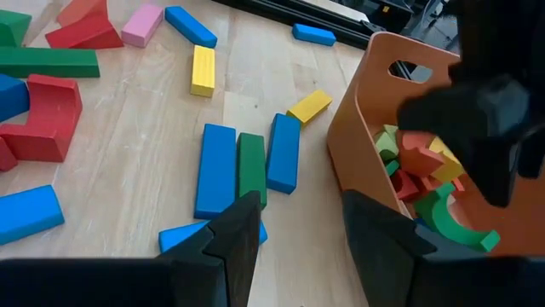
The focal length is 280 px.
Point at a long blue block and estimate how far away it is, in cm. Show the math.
Pixel: (283, 157)
Opposite edges: (268, 152), (298, 154)
Apparent size = √((298 - 268)² + (154 - 152)²) = 30 px
Physical size ≈ 3.1 cm
Distance = focal length × physical size / apparent size = 280 × 3.1 / 30 = 28.9 cm
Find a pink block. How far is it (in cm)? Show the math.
Pixel: (145, 21)
Opposite edges: (131, 17), (153, 31)
Apparent size = √((153 - 131)² + (31 - 17)²) = 26 px
Physical size ≈ 2.9 cm
Distance = focal length × physical size / apparent size = 280 × 2.9 / 26 = 31.2 cm
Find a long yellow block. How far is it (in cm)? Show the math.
Pixel: (203, 78)
Opposite edges: (192, 70), (214, 72)
Apparent size = √((214 - 192)² + (72 - 70)²) = 22 px
Physical size ≈ 2.4 cm
Distance = focal length × physical size / apparent size = 280 × 2.4 / 22 = 30.5 cm
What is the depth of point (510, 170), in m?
0.180
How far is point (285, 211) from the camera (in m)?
0.248
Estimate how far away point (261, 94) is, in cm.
33.8
